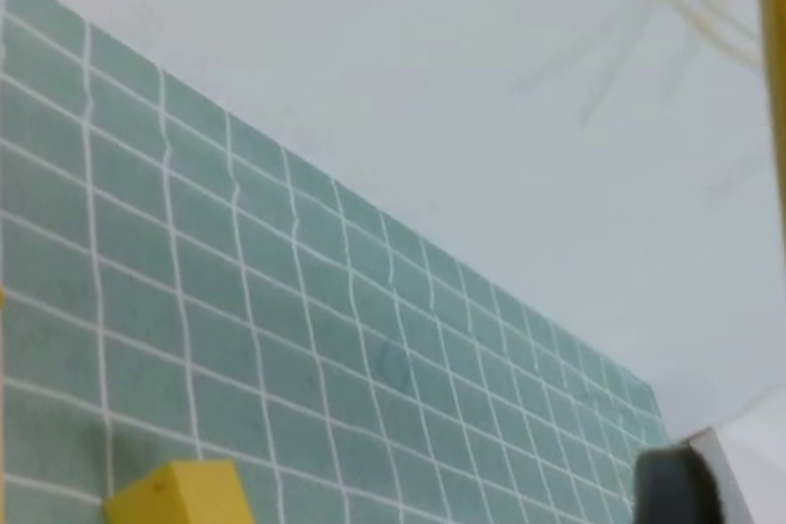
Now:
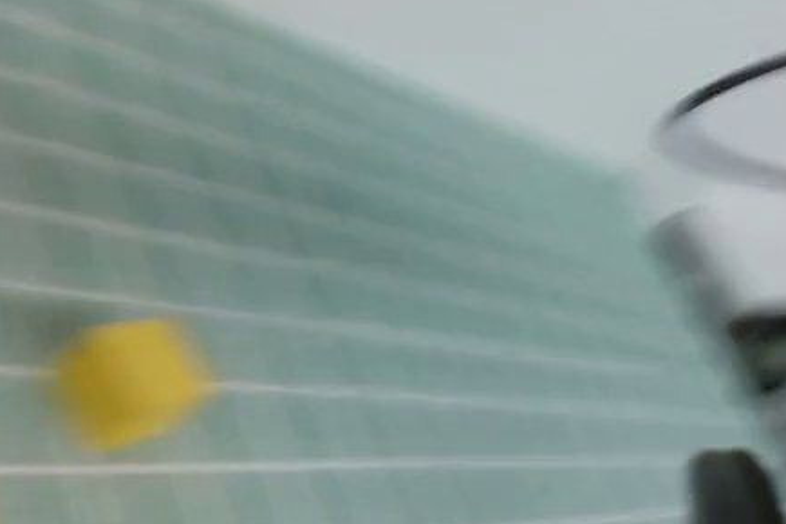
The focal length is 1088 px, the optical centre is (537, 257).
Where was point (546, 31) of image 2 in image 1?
[547, 245]
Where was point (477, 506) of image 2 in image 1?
out of view
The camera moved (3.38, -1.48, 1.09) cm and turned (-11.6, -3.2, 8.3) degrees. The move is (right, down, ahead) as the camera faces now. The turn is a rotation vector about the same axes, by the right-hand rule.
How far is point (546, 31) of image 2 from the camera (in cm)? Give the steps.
Same point in image 1: (547, 245)
Lens distortion: small
Without the rotation = (547, 245) rotated by (11.6, 3.2, -8.3) degrees = (591, 16)
Disparity in x = 591 - 546 = 45 px
Pixels from centre = 591 - 537 = 54 px
Depth = (focal length * move right - pixels from centre * move ahead) / disparity = (1088 * 3.38 - 54 * 1.09) / 45 = (3677.44 - 58.86) / 45 = 3618.58 / 45 = 80.4 cm
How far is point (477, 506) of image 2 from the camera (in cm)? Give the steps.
Same point in image 1: out of view, so can't triangulate
Estimated depth ≈ 56.8 cm
